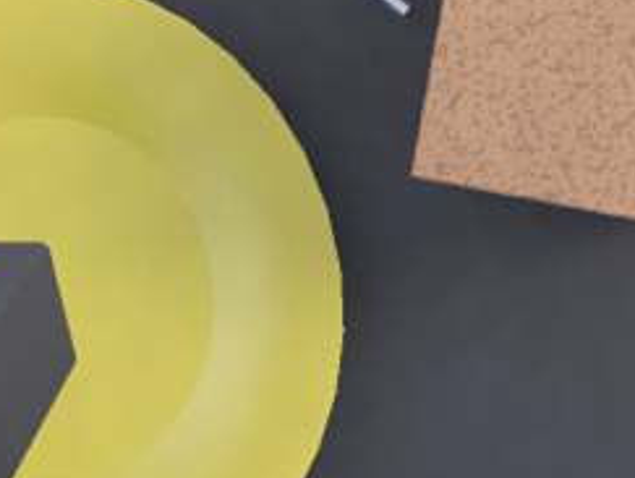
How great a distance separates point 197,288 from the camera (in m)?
0.302

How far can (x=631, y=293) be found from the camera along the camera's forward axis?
10.43 inches

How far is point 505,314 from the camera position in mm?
277

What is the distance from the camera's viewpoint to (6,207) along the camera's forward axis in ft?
1.045

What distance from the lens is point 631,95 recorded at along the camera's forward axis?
174 millimetres

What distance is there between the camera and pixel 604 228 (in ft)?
0.867

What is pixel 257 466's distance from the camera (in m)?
0.293

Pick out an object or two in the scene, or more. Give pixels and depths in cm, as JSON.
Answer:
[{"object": "plate", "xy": [139, 257], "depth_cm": 30.6}]
